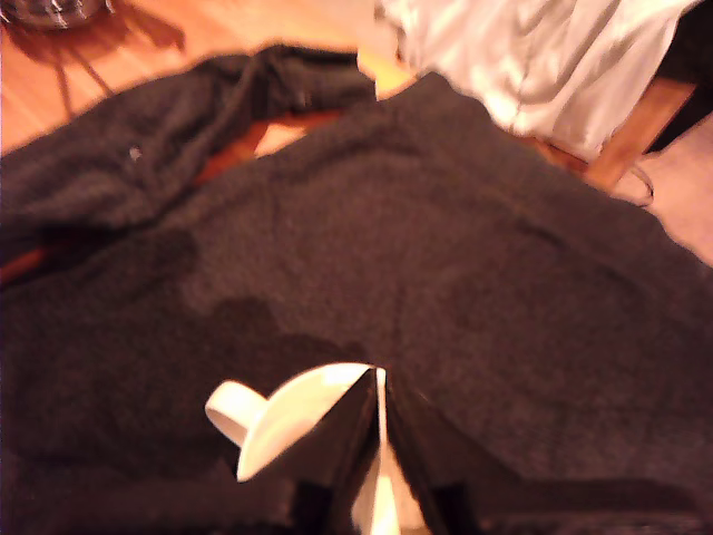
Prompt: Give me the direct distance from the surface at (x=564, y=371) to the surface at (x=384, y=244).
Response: 135 millimeters

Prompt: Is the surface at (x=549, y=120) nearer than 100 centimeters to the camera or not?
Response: yes

